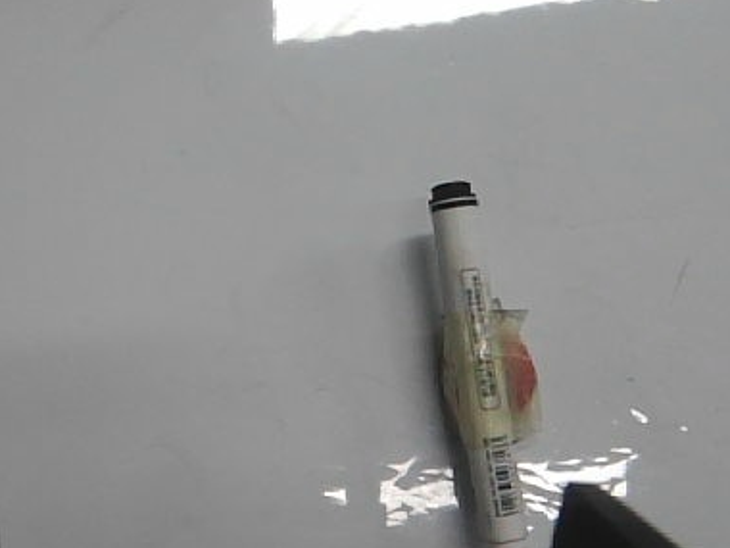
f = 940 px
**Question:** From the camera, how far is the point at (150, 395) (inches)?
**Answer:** 12.4 in

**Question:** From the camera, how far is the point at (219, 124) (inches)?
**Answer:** 13.0 in

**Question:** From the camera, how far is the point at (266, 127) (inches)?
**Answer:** 13.1 in

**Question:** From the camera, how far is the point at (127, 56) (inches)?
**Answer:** 13.0 in

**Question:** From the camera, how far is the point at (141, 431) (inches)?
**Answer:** 12.3 in

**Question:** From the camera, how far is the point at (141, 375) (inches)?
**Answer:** 12.4 in

